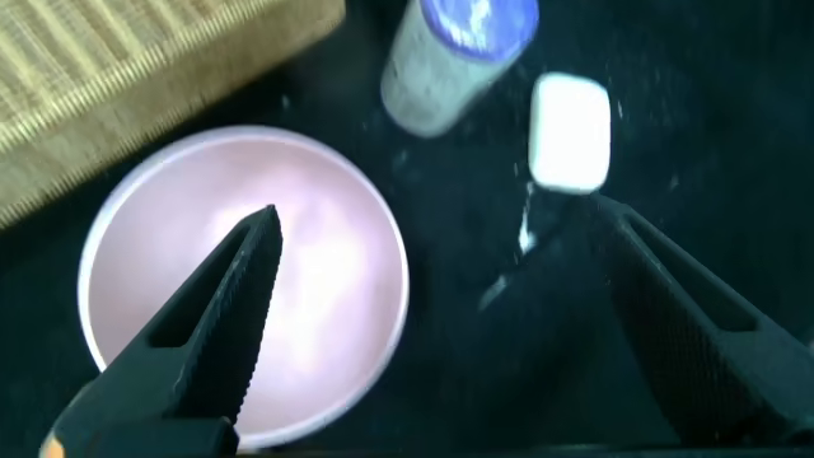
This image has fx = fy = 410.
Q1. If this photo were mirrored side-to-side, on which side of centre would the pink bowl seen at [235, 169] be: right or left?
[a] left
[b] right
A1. b

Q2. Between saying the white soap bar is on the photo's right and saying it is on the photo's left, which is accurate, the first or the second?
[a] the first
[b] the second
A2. a

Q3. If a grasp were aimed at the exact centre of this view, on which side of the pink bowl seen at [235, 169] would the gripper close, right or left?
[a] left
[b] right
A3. b

